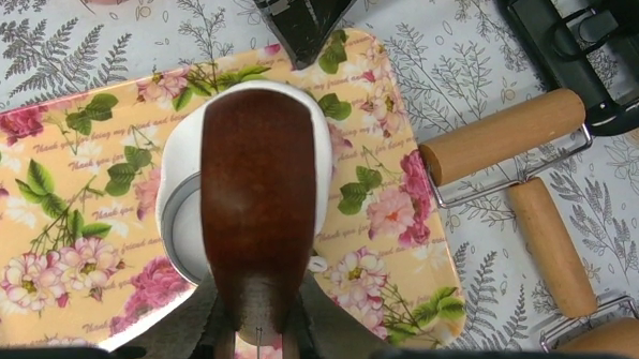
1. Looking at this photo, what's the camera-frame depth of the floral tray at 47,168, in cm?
about 29.6 cm
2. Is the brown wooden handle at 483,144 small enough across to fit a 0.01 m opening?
no
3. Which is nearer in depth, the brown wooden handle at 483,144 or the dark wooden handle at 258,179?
the dark wooden handle
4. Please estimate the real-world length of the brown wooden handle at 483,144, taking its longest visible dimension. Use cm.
about 10.9 cm
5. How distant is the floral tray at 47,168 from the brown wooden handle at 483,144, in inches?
about 10.9 in
